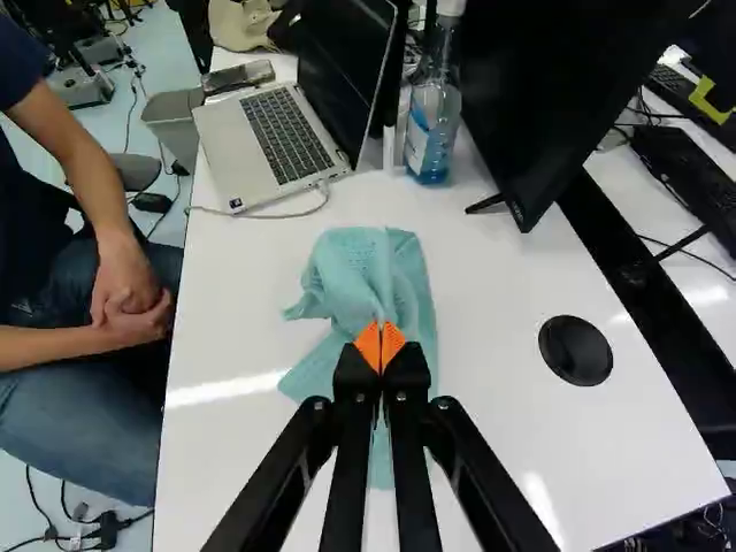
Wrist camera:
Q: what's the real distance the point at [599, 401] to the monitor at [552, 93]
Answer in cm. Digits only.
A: 35.4
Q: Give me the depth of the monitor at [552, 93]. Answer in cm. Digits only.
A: 28.8
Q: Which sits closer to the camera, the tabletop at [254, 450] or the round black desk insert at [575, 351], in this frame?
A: tabletop
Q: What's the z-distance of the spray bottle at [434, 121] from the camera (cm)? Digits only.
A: 38.2
